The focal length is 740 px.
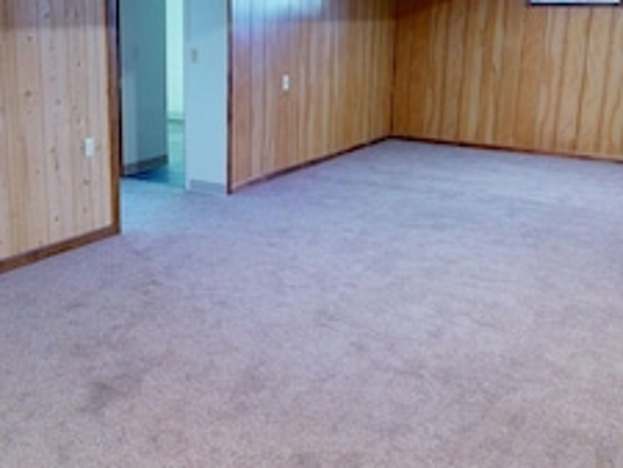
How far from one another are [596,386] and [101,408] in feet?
6.72

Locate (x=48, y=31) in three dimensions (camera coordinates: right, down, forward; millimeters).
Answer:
(-1635, -1250, 4279)

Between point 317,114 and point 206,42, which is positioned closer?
point 206,42

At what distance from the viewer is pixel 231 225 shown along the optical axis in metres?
5.34

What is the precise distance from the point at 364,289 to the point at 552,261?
137cm

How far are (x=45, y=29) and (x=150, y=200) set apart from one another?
6.58 feet

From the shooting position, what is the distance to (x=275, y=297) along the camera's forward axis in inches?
160

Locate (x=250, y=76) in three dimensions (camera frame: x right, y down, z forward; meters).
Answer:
(-0.55, -1.36, 6.18)

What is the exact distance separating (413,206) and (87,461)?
13.0 ft

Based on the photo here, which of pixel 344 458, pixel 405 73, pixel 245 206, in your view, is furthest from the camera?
pixel 405 73

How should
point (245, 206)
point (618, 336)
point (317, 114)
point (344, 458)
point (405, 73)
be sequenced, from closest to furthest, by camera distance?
1. point (344, 458)
2. point (618, 336)
3. point (245, 206)
4. point (317, 114)
5. point (405, 73)

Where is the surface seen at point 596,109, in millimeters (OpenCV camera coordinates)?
(2899, -1335, 8056)

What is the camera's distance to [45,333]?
3500 mm

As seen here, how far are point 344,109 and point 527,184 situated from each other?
203cm

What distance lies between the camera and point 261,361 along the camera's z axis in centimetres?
336

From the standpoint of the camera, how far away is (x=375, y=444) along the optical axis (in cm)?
279

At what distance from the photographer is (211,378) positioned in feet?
10.4

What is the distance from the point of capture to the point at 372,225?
5.47 m

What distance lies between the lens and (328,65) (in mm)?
7409

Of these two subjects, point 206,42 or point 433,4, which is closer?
point 206,42

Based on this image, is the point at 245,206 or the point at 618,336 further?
the point at 245,206

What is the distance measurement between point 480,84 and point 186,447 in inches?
264

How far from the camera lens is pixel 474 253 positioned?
16.3 feet
